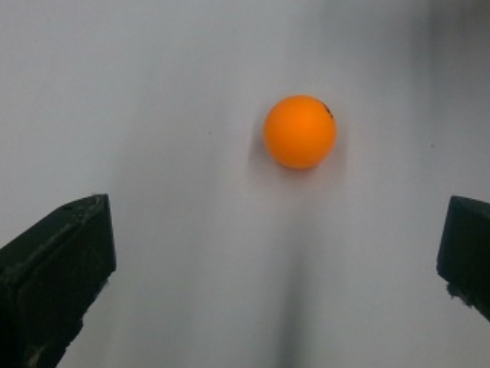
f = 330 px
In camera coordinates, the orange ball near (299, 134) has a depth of 17 cm.
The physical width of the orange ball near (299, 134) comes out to 4 cm.
